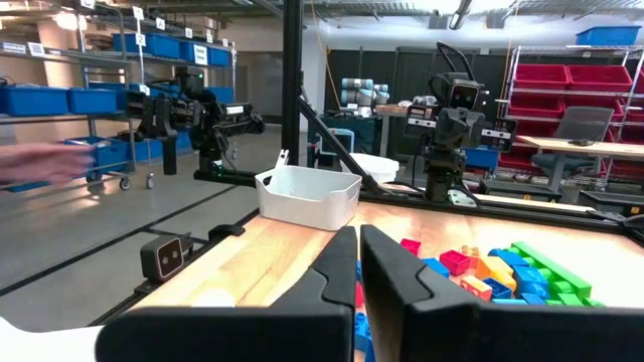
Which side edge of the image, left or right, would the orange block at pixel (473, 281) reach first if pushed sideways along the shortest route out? right
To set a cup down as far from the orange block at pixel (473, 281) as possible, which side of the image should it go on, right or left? left
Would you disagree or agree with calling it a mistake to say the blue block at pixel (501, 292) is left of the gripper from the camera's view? agree
